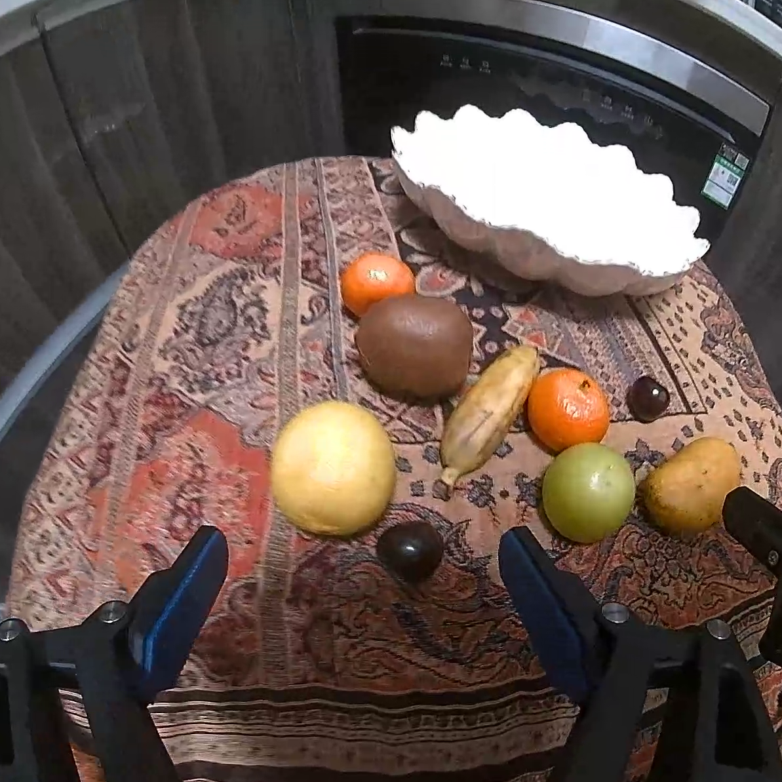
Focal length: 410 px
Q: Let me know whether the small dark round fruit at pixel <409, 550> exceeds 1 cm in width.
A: Yes
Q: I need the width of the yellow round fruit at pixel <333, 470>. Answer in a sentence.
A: I'd estimate 5.2 cm.
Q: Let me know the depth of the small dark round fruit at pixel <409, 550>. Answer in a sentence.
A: That's 16.7 cm.
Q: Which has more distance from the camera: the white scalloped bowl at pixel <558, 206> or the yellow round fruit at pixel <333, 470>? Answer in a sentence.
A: That would be the white scalloped bowl.
